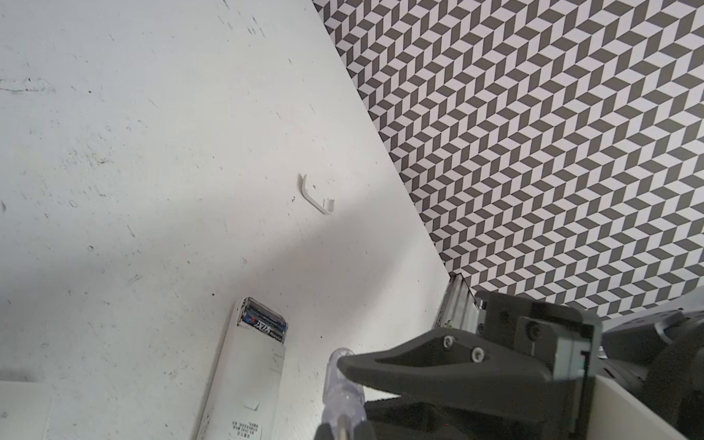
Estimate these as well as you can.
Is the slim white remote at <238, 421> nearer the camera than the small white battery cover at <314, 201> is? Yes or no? Yes.
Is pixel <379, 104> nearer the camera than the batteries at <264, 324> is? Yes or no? No.
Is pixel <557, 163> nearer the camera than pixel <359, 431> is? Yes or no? No.
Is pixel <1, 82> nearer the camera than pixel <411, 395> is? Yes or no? No.
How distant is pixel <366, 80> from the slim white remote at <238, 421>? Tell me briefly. roughly 68.0 cm
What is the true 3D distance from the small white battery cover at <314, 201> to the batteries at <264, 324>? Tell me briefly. Roughly 18.9 cm in a straight line.
